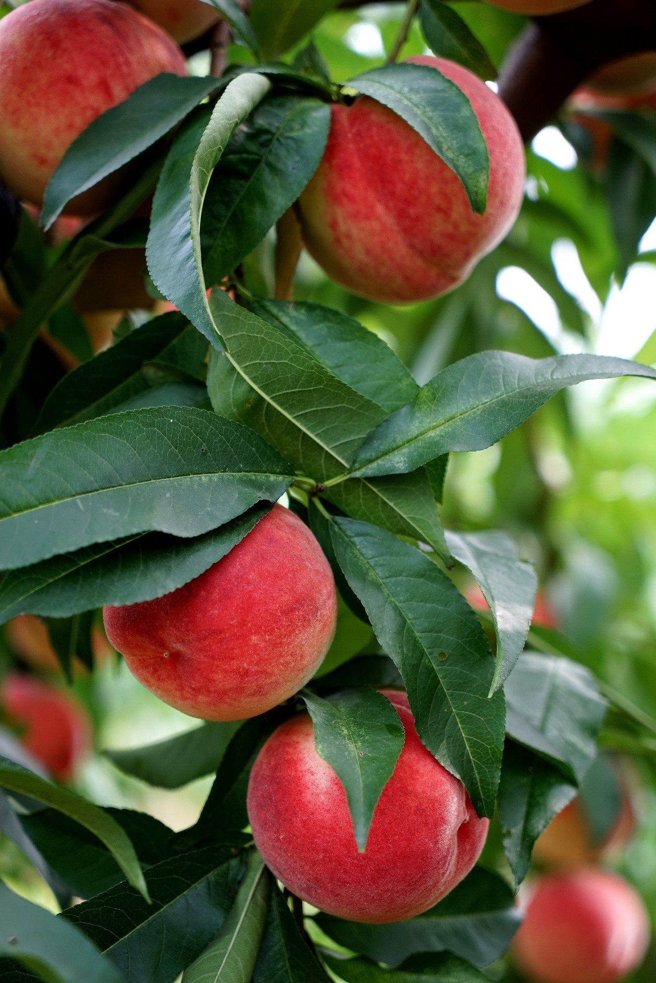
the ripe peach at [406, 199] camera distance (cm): 44
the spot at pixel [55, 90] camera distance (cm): 45
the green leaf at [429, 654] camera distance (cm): 38
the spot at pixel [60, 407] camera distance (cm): 43
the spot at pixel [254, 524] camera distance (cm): 38
